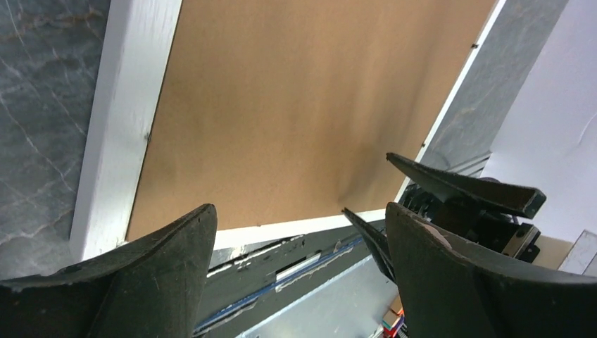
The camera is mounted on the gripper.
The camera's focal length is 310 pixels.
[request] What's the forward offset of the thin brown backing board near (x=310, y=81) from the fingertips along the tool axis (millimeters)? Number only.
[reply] 87
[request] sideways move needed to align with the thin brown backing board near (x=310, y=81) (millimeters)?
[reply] 7 to the right
